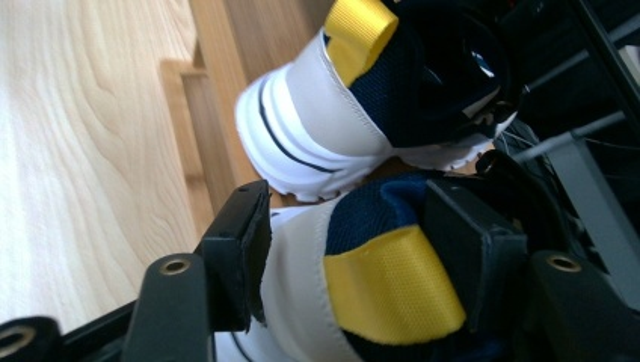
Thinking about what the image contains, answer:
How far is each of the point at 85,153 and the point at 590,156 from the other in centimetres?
168.1

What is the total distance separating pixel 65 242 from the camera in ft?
0.95

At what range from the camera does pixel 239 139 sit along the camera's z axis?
0.18 metres

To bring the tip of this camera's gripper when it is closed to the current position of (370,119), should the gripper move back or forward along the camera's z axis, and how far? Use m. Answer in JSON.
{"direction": "forward", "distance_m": 0.037}

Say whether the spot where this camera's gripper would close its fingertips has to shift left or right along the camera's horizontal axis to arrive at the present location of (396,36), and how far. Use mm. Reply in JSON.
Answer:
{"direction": "right", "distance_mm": 22}

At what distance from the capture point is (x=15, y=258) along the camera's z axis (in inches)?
10.75

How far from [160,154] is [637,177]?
1677 millimetres

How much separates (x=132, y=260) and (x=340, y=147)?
0.25 m

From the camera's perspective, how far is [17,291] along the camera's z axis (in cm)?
26.6

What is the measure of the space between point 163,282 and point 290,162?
11.0 centimetres

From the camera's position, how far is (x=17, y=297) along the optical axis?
26.5 centimetres

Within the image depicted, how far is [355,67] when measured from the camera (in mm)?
137

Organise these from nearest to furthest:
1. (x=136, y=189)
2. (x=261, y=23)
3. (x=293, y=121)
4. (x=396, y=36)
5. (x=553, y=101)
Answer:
(x=396, y=36), (x=293, y=121), (x=261, y=23), (x=136, y=189), (x=553, y=101)

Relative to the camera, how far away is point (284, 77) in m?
0.17

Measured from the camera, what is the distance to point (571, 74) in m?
1.36

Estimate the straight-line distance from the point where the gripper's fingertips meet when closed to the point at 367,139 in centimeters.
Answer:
5.4

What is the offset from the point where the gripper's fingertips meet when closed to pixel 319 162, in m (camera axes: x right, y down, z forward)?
(-0.009, -0.016, 0.055)

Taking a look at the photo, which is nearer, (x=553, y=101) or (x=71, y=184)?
(x=71, y=184)

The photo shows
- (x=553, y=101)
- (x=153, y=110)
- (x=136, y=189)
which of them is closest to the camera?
(x=136, y=189)

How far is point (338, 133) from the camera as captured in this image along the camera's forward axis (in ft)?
0.51

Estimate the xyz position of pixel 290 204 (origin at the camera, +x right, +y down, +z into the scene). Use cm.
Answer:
(-1.6, 1.3, 18.6)

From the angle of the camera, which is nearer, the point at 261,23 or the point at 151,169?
the point at 261,23

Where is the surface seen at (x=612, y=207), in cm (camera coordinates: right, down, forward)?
(122.3, 11.2, 136.1)

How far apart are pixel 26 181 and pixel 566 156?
1.67 metres

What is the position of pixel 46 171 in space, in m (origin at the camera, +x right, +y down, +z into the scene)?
(-0.254, -0.009, 0.303)

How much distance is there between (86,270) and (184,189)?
113 millimetres

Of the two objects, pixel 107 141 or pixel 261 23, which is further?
pixel 107 141
